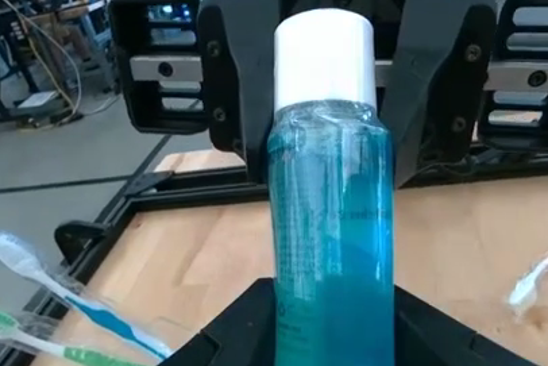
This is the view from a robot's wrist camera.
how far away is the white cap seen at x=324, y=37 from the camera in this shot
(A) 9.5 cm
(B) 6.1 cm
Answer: (A)
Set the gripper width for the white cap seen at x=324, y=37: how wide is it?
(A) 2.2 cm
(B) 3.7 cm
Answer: (A)
